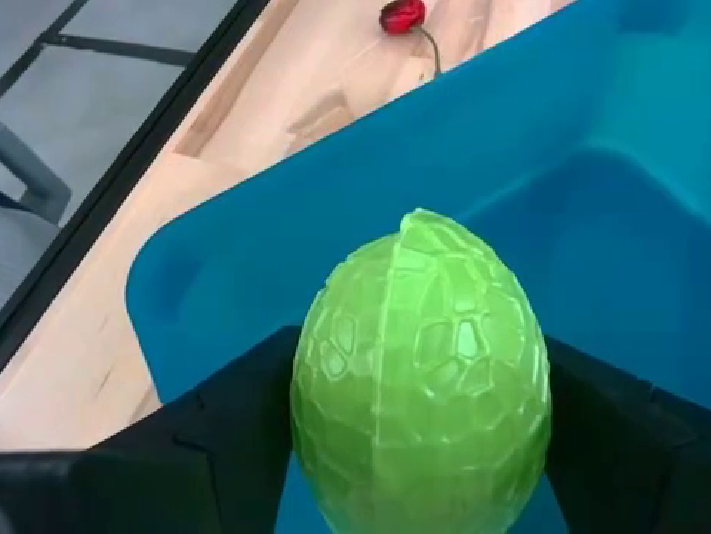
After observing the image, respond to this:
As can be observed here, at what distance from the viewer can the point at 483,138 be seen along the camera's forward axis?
15.4 cm

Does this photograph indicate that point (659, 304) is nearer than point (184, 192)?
Yes

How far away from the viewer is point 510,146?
0.535 ft

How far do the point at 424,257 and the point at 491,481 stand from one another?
0.037m

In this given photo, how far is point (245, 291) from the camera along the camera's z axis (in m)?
0.140

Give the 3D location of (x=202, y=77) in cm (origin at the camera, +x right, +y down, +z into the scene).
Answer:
(-8.1, -10.0, 25.6)

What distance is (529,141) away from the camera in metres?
0.167

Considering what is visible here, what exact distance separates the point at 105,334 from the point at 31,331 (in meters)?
0.034

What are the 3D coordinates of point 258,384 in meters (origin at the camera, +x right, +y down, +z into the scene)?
(-0.015, 0.019, 0.077)

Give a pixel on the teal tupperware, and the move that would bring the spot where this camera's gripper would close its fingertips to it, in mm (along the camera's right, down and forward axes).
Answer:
(673, 267), offset (95, -18, 52)

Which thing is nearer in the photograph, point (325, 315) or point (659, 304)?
point (325, 315)

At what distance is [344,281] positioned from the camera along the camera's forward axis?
0.083 meters

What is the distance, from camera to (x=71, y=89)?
1633mm

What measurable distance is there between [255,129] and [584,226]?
152mm

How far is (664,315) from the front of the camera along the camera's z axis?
154mm

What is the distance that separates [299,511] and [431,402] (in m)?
0.090

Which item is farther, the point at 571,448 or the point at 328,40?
the point at 328,40

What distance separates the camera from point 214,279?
0.131 m
